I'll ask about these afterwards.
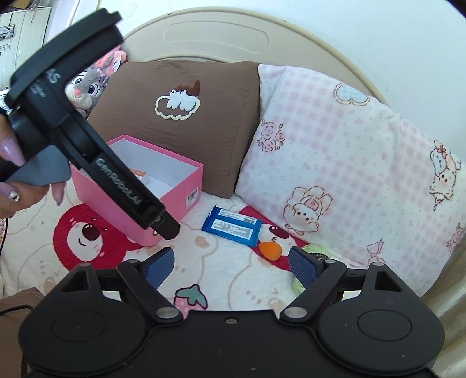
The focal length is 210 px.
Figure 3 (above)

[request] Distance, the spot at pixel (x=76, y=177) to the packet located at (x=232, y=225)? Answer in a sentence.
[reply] The 3D distance between the spot at pixel (x=76, y=177) and the packet located at (x=232, y=225) comes to 15.6 inches.
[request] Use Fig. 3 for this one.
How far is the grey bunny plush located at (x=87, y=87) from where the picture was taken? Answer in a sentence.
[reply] The distance between the camera and the grey bunny plush located at (x=87, y=87) comes out to 24.8 inches.
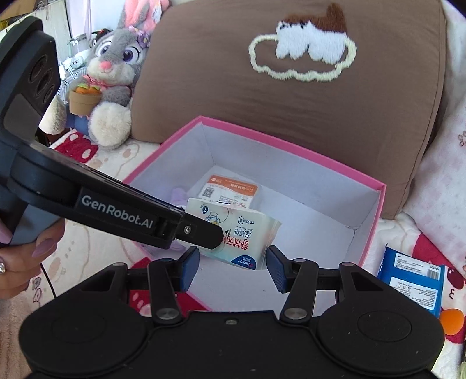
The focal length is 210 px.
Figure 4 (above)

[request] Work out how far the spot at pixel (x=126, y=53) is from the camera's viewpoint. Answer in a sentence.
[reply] The distance from the camera to the spot at pixel (x=126, y=53) is 17.0 inches.
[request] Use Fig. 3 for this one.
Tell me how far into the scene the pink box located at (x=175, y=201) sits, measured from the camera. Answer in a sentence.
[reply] The depth at the pink box located at (x=175, y=201) is 17.3 inches.
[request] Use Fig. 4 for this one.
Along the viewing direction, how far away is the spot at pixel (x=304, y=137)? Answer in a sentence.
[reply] From where the picture was taken, the spot at pixel (x=304, y=137) is about 10.6 inches away.
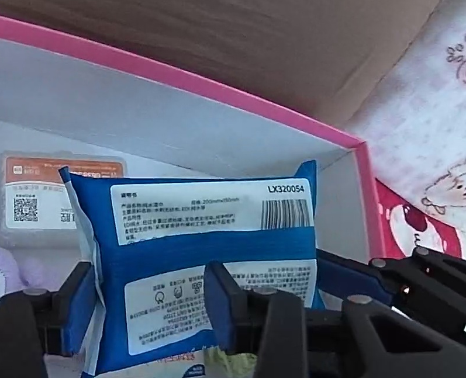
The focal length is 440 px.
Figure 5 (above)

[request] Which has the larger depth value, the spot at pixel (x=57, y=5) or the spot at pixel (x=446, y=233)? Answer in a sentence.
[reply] Comparing the spot at pixel (x=446, y=233) and the spot at pixel (x=57, y=5), the more distant object is the spot at pixel (x=446, y=233).
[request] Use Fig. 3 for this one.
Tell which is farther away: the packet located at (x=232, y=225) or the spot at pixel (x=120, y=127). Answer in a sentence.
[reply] Of the packet located at (x=232, y=225) and the spot at pixel (x=120, y=127), the one sitting further away is the spot at pixel (x=120, y=127).
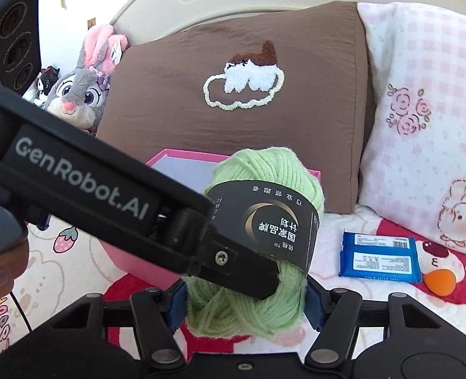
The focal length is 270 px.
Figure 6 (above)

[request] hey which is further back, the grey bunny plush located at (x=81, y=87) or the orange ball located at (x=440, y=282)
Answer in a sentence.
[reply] In terms of distance to the camera, between the grey bunny plush located at (x=81, y=87) and the orange ball located at (x=440, y=282) the larger belongs to the grey bunny plush.
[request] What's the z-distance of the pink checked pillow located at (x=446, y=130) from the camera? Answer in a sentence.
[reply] The distance between the camera and the pink checked pillow located at (x=446, y=130) comes out to 11.6 inches.
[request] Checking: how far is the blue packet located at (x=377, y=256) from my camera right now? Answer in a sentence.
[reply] The range from the camera to the blue packet located at (x=377, y=256) is 13.6 inches.
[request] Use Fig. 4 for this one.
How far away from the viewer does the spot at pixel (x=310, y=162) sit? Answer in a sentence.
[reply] The camera is separated from the spot at pixel (x=310, y=162) by 9.9 inches.
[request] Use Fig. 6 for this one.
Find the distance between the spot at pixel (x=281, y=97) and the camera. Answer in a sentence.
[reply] From where the picture was taken, the spot at pixel (x=281, y=97) is about 15.7 inches away.
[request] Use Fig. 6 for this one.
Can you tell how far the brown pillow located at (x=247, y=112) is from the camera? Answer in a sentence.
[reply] Looking through the camera, the brown pillow located at (x=247, y=112) is about 17.0 inches away.
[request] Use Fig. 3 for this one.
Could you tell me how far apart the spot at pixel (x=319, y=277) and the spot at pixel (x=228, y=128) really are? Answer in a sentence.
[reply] From the spot at pixel (x=319, y=277) to the spot at pixel (x=228, y=128) it is 18.9 inches.
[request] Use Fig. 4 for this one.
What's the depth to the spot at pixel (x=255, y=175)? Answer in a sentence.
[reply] Relative to the camera, the spot at pixel (x=255, y=175) sits at a depth of 13.9 inches.
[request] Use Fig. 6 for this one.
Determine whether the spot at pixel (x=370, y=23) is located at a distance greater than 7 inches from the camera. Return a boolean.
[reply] True
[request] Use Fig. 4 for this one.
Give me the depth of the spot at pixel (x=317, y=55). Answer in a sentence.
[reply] Seen from the camera, the spot at pixel (x=317, y=55) lies at a depth of 8.0 inches.
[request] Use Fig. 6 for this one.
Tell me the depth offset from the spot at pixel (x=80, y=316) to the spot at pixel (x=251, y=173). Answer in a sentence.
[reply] The offset in depth of the spot at pixel (x=251, y=173) relative to the spot at pixel (x=80, y=316) is 2.5 inches.
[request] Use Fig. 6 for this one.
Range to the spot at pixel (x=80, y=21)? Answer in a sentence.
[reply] Relative to the camera, the spot at pixel (x=80, y=21) sits at a depth of 35.8 inches.
